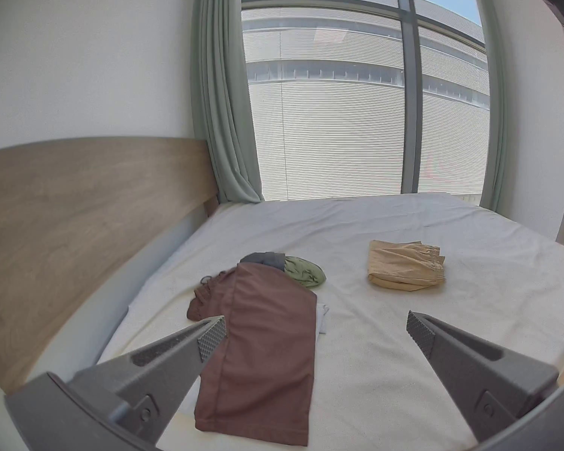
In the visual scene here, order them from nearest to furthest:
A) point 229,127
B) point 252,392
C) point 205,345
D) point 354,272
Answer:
1. point 205,345
2. point 252,392
3. point 354,272
4. point 229,127

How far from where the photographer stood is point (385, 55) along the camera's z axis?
1140 mm

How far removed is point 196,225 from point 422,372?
1178mm

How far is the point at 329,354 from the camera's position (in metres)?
0.342

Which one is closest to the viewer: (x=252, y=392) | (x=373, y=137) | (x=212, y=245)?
(x=252, y=392)

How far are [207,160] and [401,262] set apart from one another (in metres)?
1.296

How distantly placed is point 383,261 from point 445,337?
55.8 centimetres

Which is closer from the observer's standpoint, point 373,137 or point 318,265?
point 318,265

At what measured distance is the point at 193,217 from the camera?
108.6 centimetres

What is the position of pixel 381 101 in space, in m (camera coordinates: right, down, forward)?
(0.785, -1.031, 1.286)

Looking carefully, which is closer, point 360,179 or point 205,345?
point 205,345

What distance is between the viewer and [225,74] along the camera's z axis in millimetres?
1102

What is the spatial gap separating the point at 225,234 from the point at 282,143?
2.803 ft

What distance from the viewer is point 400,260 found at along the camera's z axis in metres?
0.517

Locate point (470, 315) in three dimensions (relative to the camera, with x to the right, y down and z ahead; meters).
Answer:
(0.457, 0.233, 0.317)

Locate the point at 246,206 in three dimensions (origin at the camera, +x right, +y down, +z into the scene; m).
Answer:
(-0.243, -0.126, 1.331)

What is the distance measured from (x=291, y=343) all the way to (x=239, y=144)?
49.79 inches

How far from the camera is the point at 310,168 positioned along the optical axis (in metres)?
1.472

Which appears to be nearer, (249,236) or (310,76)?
(249,236)

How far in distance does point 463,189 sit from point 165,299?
2.359m

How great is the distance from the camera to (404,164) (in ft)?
4.819

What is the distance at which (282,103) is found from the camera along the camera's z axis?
129.2 centimetres

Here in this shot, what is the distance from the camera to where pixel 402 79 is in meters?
1.205
